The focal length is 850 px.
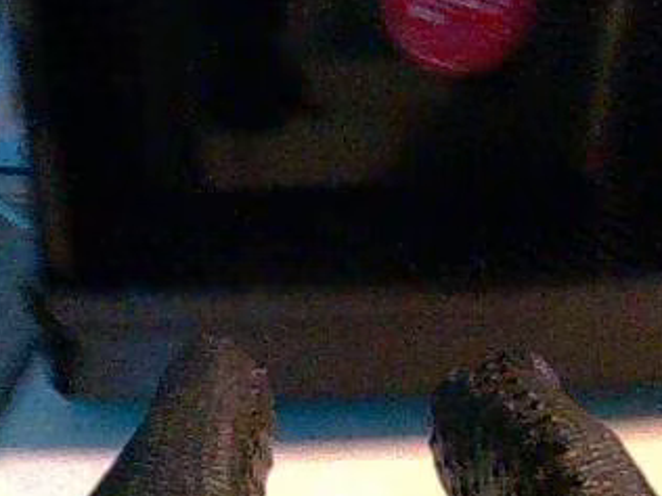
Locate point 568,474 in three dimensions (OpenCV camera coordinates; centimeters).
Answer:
(2.1, 2.0, 7.2)

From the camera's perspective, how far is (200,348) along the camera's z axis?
0.095m

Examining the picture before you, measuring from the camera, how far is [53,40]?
10.66 inches

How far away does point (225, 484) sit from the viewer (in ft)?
0.232

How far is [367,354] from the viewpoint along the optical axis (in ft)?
0.899

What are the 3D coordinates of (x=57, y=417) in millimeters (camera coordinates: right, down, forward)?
(-95, 59, 283)

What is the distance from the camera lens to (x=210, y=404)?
82mm

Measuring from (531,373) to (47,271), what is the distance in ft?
0.694

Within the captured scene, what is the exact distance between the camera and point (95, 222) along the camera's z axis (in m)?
0.280

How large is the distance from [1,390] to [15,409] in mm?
15

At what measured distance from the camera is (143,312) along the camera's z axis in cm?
26.4

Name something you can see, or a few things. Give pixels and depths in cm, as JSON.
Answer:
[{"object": "black appliance", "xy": [428, 55], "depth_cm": 31.6}]

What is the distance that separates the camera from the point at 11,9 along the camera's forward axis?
262mm
